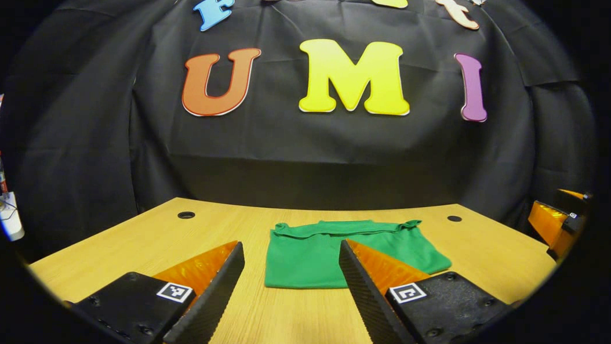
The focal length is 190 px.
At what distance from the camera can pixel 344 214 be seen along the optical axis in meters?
0.531

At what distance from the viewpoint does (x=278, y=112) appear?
51.4cm

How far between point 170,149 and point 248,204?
1.161ft

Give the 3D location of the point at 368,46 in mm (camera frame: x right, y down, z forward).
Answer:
(230, -487, 476)

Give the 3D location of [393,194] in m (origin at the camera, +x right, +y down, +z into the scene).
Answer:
(0.285, 0.083, 0.552)

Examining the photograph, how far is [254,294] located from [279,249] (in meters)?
0.131

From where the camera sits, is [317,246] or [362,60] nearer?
[317,246]

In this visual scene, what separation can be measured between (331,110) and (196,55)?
0.571 meters

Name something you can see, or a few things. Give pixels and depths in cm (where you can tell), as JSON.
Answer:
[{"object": "green shirt", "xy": [322, 251], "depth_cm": 33.7}, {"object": "wooden table", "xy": [108, 245]}]

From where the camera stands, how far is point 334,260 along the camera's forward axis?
1.003ft

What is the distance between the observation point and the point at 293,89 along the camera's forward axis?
50.8cm

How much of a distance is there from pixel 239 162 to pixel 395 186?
495 millimetres

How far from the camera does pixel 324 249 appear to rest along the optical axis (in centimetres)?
34.3

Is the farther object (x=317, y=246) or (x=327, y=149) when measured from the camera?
(x=327, y=149)

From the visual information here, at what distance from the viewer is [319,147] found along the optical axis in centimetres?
52.5

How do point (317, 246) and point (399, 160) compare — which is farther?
point (399, 160)

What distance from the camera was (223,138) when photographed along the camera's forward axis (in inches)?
20.41

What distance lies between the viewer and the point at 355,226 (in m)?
0.446
